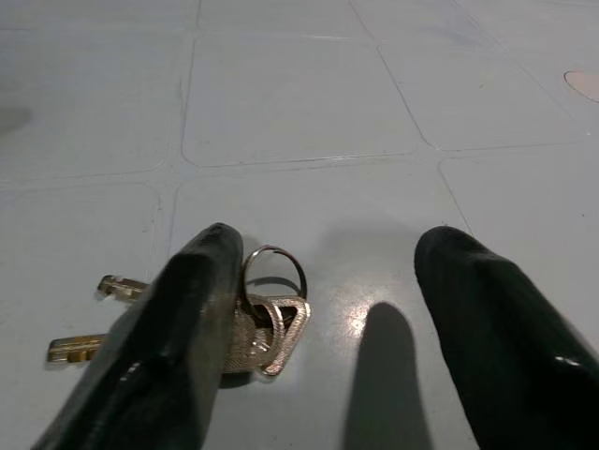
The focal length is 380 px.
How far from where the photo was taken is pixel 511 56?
0.251 meters

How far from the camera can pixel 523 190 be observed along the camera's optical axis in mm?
161

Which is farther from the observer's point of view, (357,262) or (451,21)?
(451,21)

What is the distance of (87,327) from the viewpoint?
0.326ft

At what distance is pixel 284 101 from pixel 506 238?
0.112 meters

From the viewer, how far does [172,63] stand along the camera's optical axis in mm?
192

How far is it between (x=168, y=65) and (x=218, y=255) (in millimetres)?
147

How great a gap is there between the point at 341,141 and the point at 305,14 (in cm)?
12.7

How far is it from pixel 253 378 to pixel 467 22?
0.293 m

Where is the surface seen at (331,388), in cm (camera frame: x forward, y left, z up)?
(9.8, -0.8, -4.3)

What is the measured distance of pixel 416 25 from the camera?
264 mm

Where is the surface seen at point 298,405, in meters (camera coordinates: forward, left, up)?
(0.095, 0.000, -0.046)

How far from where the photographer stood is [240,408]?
9.3 cm

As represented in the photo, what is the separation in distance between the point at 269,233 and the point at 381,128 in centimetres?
8.4

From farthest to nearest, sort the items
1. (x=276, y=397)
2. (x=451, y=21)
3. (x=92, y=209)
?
1. (x=451, y=21)
2. (x=92, y=209)
3. (x=276, y=397)

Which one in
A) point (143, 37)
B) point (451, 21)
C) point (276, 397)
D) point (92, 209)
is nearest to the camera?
point (276, 397)

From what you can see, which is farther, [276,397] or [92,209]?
[92,209]

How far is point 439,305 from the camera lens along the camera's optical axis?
8.8 centimetres

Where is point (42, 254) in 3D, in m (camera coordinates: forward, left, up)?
(0.114, 0.077, -0.010)

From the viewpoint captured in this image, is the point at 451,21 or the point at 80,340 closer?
the point at 80,340

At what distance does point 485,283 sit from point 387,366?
0.147 feet

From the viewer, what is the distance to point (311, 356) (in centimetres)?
10.3

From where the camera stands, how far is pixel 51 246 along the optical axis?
11.6 cm
